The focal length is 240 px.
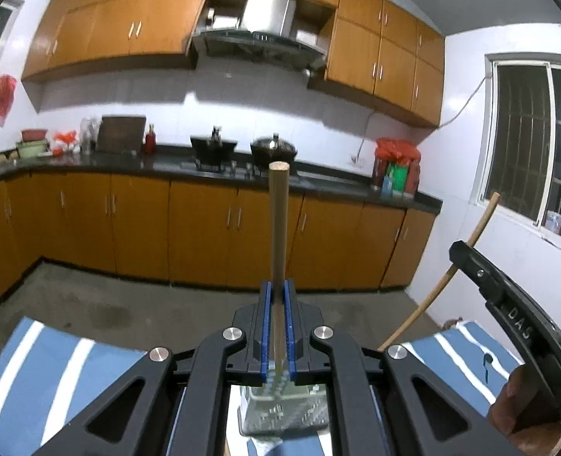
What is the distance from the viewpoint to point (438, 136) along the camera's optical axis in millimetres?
1611

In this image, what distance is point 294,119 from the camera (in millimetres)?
1723

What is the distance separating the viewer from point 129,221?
46.79 inches

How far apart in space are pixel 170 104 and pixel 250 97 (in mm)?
611

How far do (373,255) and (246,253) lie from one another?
0.90 meters

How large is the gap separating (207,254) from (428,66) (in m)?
2.28

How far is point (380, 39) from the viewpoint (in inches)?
48.89

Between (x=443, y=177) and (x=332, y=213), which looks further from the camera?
(x=443, y=177)

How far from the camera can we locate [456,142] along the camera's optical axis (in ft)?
4.66

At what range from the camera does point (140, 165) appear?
1176 mm

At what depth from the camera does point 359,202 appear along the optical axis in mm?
1450

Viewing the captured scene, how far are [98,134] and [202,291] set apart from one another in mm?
1469

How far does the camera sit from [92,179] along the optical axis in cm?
104.5

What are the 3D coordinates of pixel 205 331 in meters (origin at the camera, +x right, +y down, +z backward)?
(-0.403, 0.555, -1.150)

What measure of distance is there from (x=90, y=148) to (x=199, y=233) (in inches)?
48.38

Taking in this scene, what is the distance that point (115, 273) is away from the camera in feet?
4.24

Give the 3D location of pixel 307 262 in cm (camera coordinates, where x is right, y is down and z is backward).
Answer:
(17.6, 22.2, -153.3)

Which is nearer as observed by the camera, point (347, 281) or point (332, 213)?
point (332, 213)

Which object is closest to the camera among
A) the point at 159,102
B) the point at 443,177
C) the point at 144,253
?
the point at 144,253

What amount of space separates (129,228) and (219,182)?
2.017ft

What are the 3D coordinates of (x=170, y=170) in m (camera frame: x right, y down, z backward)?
(-0.593, -0.308, -1.159)

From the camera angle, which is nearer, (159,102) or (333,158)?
(159,102)

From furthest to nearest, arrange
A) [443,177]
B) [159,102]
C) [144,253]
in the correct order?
[443,177]
[159,102]
[144,253]
